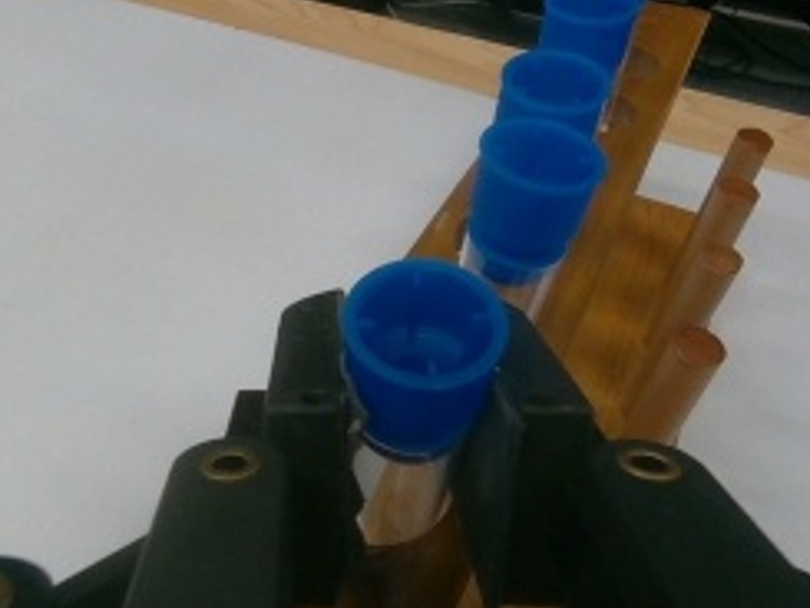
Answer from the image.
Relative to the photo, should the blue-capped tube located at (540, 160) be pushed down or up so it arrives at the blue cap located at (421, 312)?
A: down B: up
A
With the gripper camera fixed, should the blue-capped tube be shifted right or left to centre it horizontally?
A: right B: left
B
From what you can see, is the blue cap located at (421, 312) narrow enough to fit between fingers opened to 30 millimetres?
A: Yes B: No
A
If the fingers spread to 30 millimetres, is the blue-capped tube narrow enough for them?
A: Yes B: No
A
